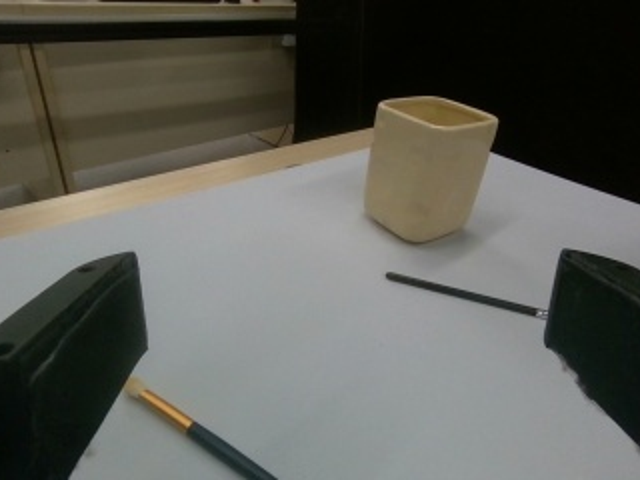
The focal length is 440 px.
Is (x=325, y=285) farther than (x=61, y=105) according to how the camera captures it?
No

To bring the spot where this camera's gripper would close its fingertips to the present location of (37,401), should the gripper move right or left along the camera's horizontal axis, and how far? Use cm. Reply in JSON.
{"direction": "left", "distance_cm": 4.3}

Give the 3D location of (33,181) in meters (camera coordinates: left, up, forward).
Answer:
(0.890, 0.183, 1.303)

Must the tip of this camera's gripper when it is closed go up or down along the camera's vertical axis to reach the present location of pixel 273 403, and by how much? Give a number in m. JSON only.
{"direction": "down", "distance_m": 0.083}

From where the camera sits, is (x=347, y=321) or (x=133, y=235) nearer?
(x=347, y=321)

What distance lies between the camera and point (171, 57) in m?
1.447

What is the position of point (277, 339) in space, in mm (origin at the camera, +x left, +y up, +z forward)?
(28, -64, 282)

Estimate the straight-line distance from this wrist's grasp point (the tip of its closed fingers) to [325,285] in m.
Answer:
0.221

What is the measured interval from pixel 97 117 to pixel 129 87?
14.3 centimetres

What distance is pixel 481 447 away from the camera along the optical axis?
0.231 meters

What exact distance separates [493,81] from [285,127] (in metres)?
1.101

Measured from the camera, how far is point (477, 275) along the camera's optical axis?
14.37 inches

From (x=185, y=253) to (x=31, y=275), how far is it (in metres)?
0.112

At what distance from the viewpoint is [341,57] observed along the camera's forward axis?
1.363 metres

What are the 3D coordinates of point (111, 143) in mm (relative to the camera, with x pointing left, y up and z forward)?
(705, 327, 1430)

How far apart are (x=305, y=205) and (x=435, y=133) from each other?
155 mm

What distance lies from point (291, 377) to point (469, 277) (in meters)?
0.182

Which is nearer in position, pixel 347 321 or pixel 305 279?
pixel 347 321

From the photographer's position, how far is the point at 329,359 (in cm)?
27.2

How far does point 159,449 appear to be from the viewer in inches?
8.28

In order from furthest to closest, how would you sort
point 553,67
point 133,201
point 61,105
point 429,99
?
point 61,105 → point 553,67 → point 133,201 → point 429,99

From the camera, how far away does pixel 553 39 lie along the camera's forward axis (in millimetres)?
948

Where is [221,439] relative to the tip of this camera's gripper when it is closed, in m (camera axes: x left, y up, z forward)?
(0.056, -0.094, 0.105)

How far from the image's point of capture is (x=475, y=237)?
1.373 feet

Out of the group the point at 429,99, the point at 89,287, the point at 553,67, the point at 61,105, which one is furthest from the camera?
the point at 61,105

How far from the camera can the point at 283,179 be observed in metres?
0.491

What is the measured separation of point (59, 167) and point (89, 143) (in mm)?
120
